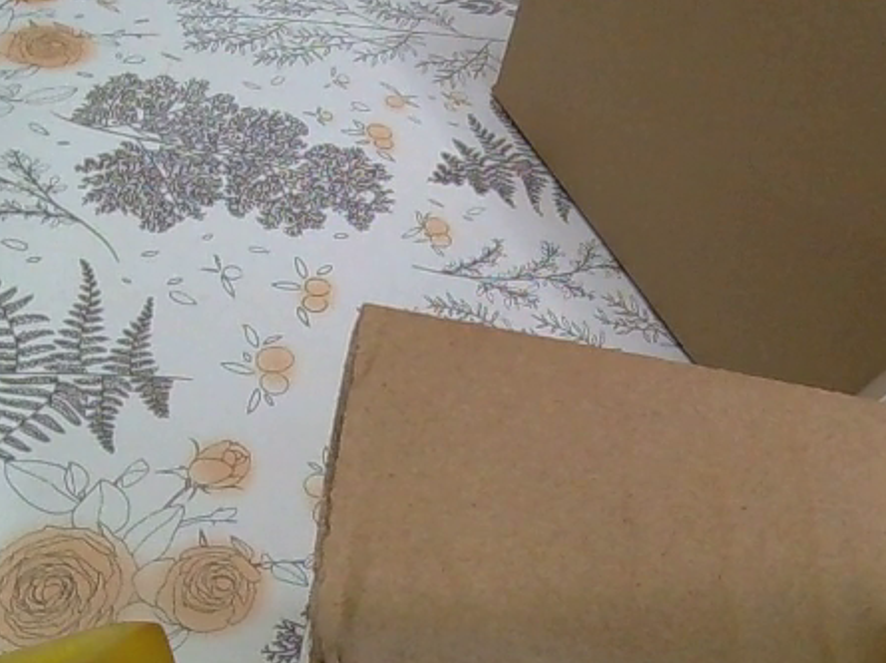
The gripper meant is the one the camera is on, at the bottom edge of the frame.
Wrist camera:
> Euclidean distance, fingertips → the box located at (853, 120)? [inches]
7.9 in
